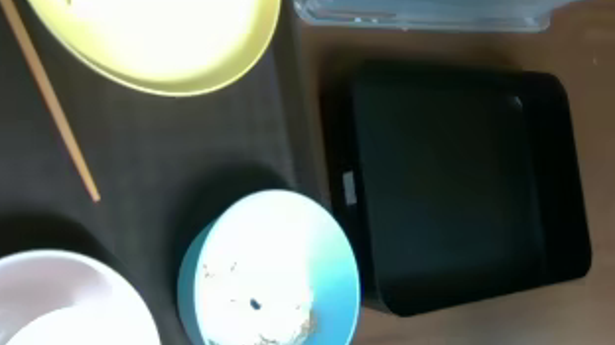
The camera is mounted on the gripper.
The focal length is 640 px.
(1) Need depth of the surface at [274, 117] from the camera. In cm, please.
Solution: The depth is 45.2 cm.
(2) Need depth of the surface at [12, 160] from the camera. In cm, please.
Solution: The depth is 33.5 cm.
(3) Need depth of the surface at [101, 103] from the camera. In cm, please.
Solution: The depth is 37.3 cm.
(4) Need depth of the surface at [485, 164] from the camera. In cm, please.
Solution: The depth is 59.2 cm.
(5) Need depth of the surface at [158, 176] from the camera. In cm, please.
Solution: The depth is 38.8 cm.
